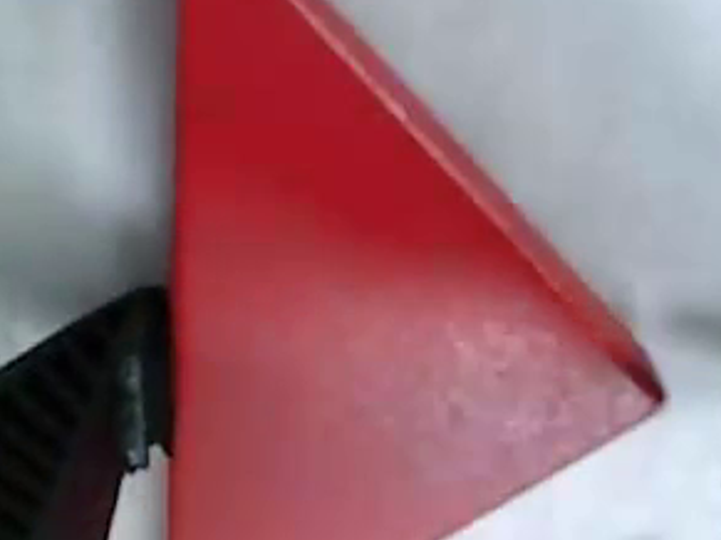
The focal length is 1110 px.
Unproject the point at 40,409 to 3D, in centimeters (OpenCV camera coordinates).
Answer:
(-3.0, 1.3, 10.3)

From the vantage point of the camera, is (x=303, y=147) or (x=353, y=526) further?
(x=353, y=526)

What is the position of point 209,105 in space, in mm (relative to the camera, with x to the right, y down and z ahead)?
(-14, -15, 103)

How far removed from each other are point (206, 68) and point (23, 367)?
1.33 inches

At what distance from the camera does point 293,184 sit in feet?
0.354

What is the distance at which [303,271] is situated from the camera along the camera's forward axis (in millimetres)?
113

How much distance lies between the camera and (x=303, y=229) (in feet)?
0.362

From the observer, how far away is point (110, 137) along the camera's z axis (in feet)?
0.373

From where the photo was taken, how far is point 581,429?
12.2 cm

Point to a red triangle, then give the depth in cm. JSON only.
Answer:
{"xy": [345, 288], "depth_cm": 11.4}

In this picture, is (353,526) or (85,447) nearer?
(85,447)

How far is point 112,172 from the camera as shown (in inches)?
4.56

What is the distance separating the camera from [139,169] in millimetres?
116

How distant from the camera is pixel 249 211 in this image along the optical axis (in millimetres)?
109

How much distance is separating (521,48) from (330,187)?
0.079 ft

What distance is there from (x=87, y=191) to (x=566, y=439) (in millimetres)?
57

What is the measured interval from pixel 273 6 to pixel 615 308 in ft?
0.182
